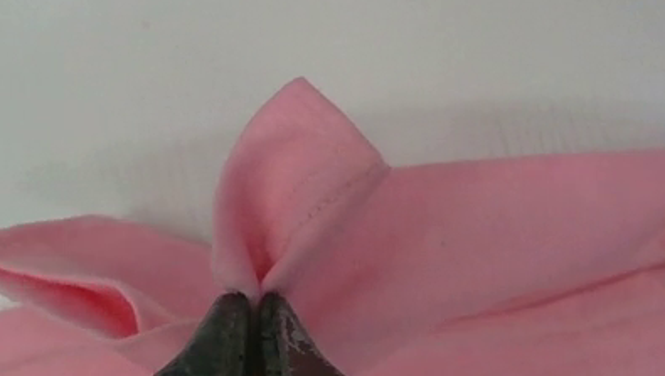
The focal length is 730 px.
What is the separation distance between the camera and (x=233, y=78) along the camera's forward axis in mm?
250

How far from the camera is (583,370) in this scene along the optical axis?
0.762 feet

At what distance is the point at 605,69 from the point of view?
0.792ft

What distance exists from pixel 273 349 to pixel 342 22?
0.162 meters

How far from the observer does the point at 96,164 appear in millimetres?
251

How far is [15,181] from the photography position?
25.2cm

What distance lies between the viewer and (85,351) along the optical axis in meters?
0.246

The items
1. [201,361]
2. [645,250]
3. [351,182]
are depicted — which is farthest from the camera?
[645,250]

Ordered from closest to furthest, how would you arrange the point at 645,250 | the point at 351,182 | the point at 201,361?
the point at 201,361 < the point at 351,182 < the point at 645,250

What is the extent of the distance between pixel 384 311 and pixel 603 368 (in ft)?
0.226

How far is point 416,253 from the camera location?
0.233 meters

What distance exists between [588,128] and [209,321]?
0.159 meters

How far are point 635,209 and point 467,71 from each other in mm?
67

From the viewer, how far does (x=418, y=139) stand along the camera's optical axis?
24.3 centimetres

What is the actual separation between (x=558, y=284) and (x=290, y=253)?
11.3 cm

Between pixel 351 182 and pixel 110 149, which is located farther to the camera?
pixel 110 149

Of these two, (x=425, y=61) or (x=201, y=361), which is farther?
(x=425, y=61)

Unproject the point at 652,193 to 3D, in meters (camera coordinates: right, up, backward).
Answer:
(0.097, -0.002, -0.233)

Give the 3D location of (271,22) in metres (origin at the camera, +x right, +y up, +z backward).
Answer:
(-0.021, 0.057, -0.251)

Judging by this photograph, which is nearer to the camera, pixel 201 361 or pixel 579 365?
pixel 201 361

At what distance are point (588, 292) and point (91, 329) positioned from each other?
5.99 inches

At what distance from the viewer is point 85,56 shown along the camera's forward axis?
255mm

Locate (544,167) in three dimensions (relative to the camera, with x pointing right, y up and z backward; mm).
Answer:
(66, 6, -238)
